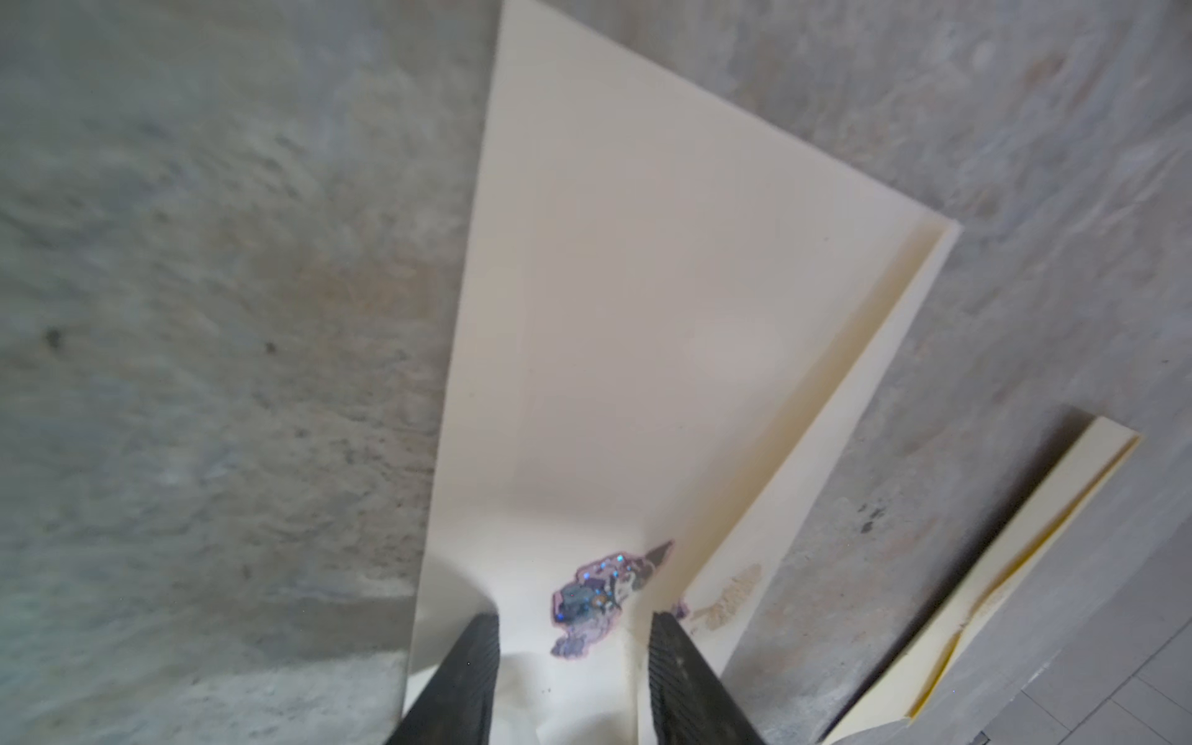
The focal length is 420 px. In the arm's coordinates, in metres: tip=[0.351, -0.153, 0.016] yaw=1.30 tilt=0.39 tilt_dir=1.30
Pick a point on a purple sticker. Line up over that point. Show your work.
Purple sticker: pixel (585, 606)
Spot straight below the gripper: (556, 600)
Error right in the picture ≈ 0.008 m
Error up in the picture ≈ -0.006 m
Picture right, in the arm's axes = (cos(yaw), sin(yaw)) = (cos(1.30), sin(1.30)) = (0.267, 0.964)
Picture up, in the arm's axes = (-sin(yaw), cos(yaw)) = (-0.964, 0.267)
Move = error right * picture right + error up * picture up = 0.008 * (0.267, 0.964) + (-0.006) * (-0.964, 0.267) = (0.008, 0.006) m
New position = tip + move = (0.351, -0.153) + (0.008, 0.006) = (0.359, -0.147) m
Length of the move = sqrt(0.008^2 + 0.006^2) = 0.010 m
Lined up to begin with (within 0.02 m)? 0.010 < 0.02, so yes
